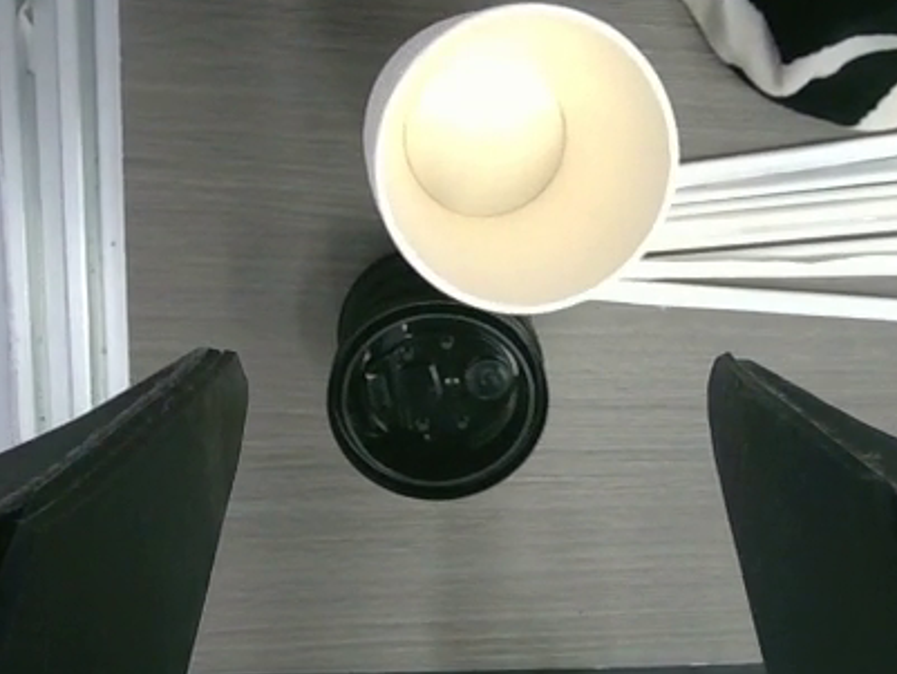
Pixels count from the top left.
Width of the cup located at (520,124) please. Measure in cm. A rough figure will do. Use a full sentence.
The true width of the cup located at (520,124) is 9 centimetres.
